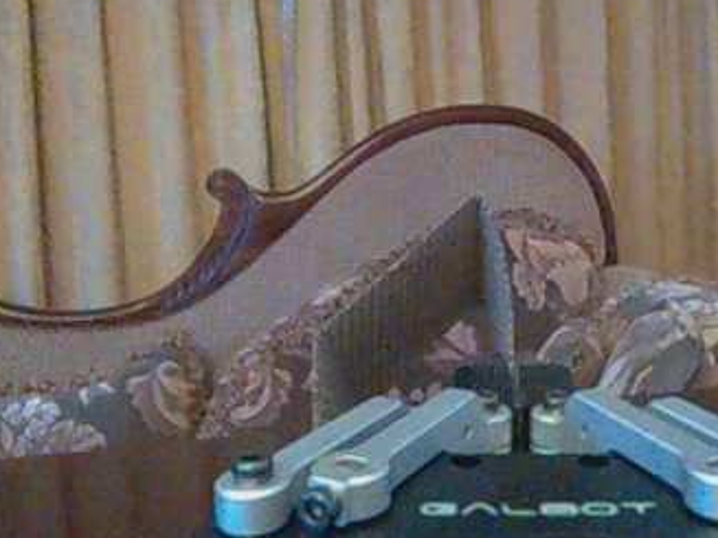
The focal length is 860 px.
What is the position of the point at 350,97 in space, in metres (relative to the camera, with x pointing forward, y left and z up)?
(2.271, 0.021, 0.456)

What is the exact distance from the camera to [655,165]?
93.24 inches

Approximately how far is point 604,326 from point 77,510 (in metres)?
1.052

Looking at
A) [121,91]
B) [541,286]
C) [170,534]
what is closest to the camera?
[170,534]

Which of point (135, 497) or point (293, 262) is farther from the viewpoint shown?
point (293, 262)

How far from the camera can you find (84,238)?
7.480ft

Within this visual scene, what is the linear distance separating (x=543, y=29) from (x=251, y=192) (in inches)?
40.35

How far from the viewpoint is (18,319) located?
1.765 m

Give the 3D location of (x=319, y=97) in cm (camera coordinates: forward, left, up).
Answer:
(224.1, 10.0, 44.8)

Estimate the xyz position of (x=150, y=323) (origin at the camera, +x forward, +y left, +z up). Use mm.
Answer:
(1763, 402, -103)

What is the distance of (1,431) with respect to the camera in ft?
4.991

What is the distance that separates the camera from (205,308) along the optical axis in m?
1.774

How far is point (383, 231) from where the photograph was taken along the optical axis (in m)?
1.690

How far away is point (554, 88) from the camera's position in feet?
7.630

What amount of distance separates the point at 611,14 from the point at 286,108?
0.937m

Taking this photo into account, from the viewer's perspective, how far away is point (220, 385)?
1.547m

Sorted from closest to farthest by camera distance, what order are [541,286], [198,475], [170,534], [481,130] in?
[170,534] → [198,475] → [541,286] → [481,130]

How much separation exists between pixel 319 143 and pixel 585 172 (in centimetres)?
75.6

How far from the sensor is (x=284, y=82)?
223.9 centimetres

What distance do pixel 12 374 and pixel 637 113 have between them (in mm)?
1685

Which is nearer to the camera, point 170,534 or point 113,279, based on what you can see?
point 170,534

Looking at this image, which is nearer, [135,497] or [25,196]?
[135,497]

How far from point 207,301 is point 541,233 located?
2.241 feet
